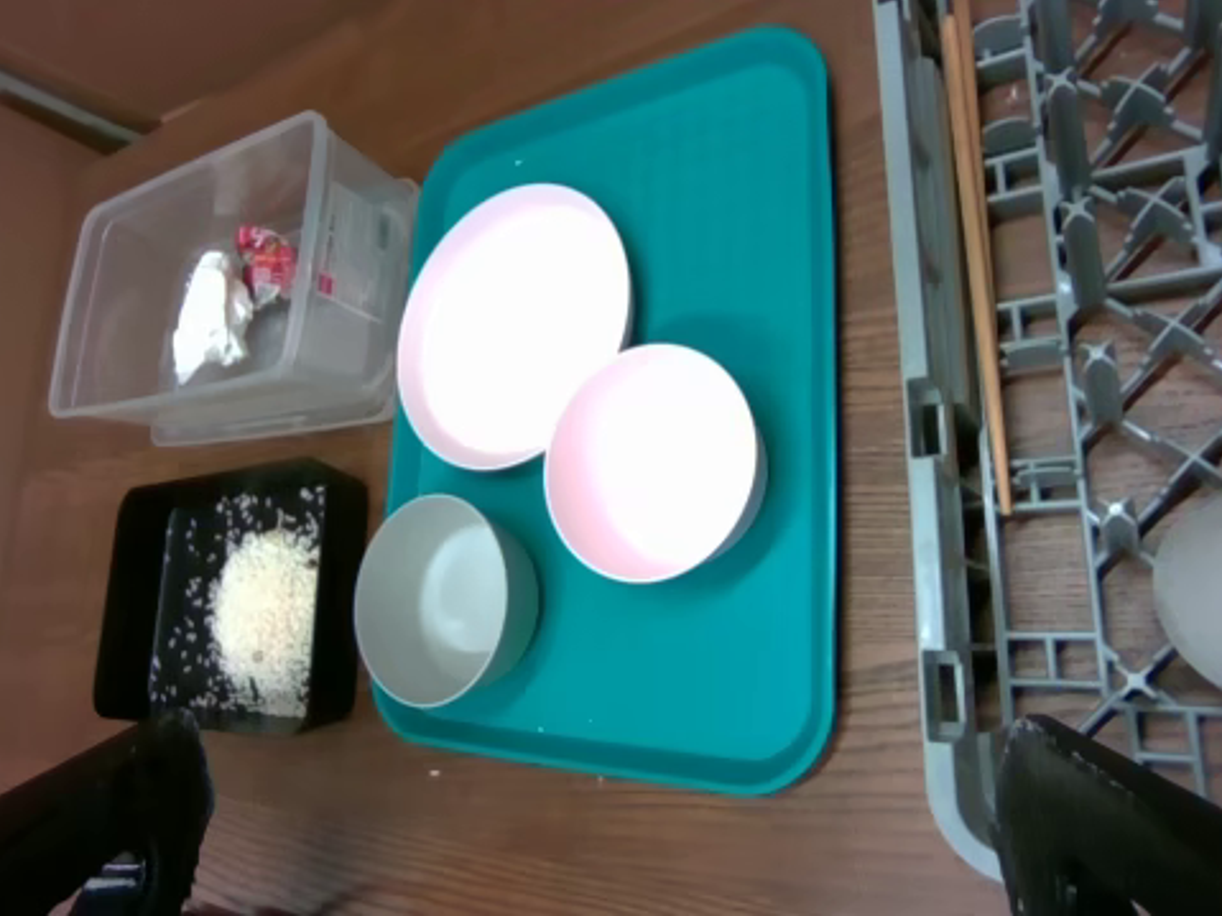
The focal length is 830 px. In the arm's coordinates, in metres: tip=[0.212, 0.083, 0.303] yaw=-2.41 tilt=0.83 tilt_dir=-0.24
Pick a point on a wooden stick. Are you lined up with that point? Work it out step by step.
Wooden stick: at (973, 159)
Where the gripper would land if it went straight down: (941, 687)
Error right in the picture ≈ 0.019 m
Error up in the picture ≈ 0.231 m
Picture right, in the arm's axes = (cos(yaw), sin(yaw)) = (cos(-2.41), sin(-2.41)) = (-0.744, -0.668)
Picture up, in the arm's axes = (-sin(yaw), cos(yaw)) = (0.668, -0.744)
Move = error right × picture right + error up × picture up = 0.019 × (-0.744, -0.668) + 0.231 × (0.668, -0.744) = (0.140, -0.185) m
New position = tip + move = (0.212, 0.083) + (0.140, -0.185) = (0.352, -0.102) m
Distance to move = √(0.140² + (-0.185)²) = 0.232 m
Lined up (within 0.02 m)? 0.232 ≥ 0.02, so no
